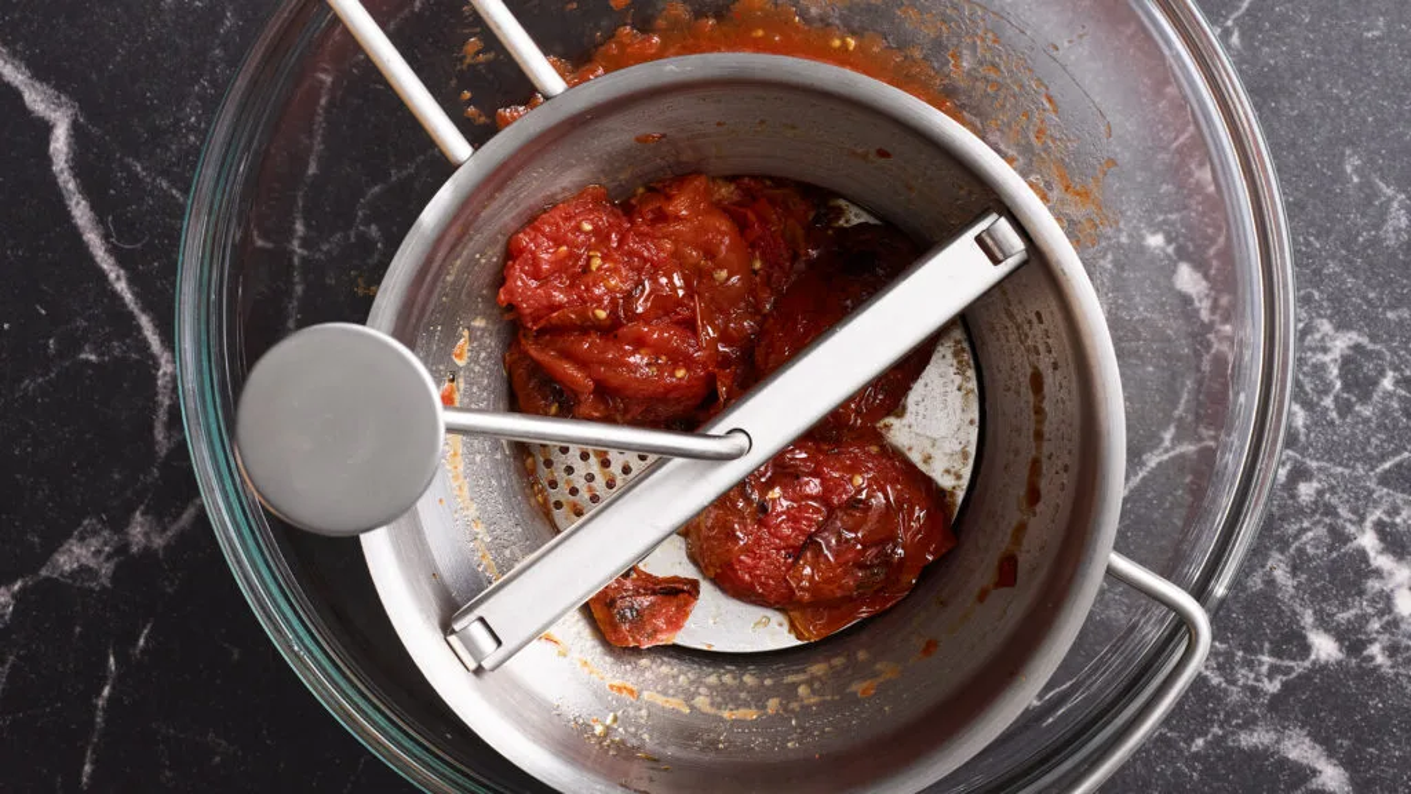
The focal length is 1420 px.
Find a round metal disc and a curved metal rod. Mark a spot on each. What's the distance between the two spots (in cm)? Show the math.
Round metal disc: at (338, 429), depth ≈ 31.0 cm
Curved metal rod: at (597, 434), depth ≈ 33.3 cm
Offset in the image plane ≈ 5.5 cm
Depth offset = 33.3 - 31.0 = 2.3 cm
Distance = sqrt(offset in the image plane^2 + depth offset^2) = sqrt(5.5^2 + 2.3^2) = 6.0 cm
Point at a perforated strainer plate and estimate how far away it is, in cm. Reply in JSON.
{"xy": [912, 432], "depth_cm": 44.8}
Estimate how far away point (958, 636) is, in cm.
41.8
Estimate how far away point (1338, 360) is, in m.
0.47
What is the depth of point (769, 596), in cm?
43.5
